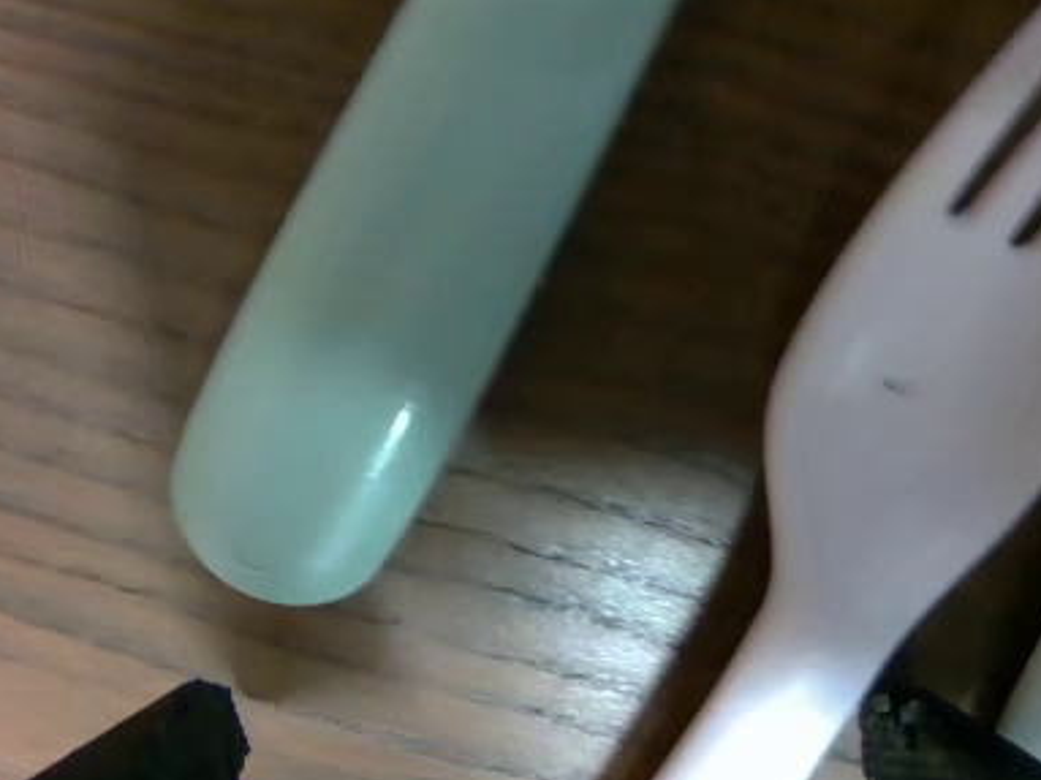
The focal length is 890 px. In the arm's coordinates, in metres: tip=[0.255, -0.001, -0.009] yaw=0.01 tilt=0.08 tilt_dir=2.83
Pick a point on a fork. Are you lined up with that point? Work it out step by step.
Fork: at (974, 332)
Going straight down, the gripper lands at: (536, 701)
Offset right in the image ≈ 0.037 m
Offset up in the image ≈ 0.046 m
Image right, in the arm's axes = (cos(yaw), sin(yaw)) = (cos(0.01), sin(0.01)) = (1.000, 0.010)
Image up, in the arm's axes = (-sin(yaw), cos(yaw)) = (-0.010, 1.000)
Move = offset right · image right + offset up · image up = 0.037 · (1.000, 0.010) + 0.046 · (-0.010, 1.000) = (0.037, 0.046) m
Goal = tip + move = (0.255, -0.001) + (0.037, 0.046) = (0.292, 0.045) m
Length of the move = √(0.037² + 0.046²) = 0.059 m
Lined up (within 0.02 m)? 0.059 ≥ 0.02, so no
